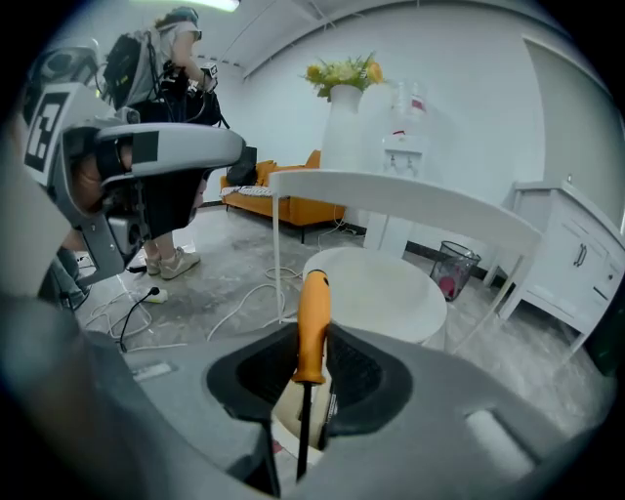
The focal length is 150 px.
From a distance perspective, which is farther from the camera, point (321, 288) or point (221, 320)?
point (221, 320)

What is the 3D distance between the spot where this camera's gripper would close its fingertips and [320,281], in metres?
0.032

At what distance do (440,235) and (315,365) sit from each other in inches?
52.90

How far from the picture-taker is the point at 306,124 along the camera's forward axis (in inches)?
56.83

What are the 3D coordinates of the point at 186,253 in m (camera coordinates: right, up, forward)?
(-0.730, -0.025, 0.682)

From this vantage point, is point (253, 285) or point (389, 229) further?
point (389, 229)

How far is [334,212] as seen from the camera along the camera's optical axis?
1319 mm

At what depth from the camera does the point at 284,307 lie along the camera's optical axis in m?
0.540

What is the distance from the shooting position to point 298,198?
0.975 m

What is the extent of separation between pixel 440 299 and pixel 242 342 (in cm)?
49.5

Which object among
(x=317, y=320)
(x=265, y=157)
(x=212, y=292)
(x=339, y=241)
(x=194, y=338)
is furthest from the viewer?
(x=265, y=157)

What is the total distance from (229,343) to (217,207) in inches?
124.70

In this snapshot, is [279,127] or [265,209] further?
[279,127]

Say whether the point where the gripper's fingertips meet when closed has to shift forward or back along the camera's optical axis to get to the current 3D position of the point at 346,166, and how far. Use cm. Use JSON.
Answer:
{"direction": "forward", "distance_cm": 19.9}

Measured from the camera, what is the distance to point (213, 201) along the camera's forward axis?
2.570 meters

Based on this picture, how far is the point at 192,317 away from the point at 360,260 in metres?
0.662

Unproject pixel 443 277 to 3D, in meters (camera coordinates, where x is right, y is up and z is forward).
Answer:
(0.667, -0.148, 0.607)

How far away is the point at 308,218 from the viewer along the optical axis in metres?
1.099

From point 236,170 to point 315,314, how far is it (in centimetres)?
226.4

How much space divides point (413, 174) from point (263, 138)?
2.304 meters

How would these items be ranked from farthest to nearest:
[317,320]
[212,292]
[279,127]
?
[279,127], [212,292], [317,320]

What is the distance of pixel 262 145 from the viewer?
203.4 centimetres

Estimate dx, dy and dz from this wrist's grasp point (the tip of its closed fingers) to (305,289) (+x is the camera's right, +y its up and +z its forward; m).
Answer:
(-0.001, 0.020, 0.012)

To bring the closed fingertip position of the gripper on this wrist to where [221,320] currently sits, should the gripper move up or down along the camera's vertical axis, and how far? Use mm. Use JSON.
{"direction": "down", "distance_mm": 200}

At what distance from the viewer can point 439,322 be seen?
271 millimetres

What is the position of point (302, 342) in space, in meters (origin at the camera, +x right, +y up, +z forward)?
(-0.009, -0.070, 0.099)

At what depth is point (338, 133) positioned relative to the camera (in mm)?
276
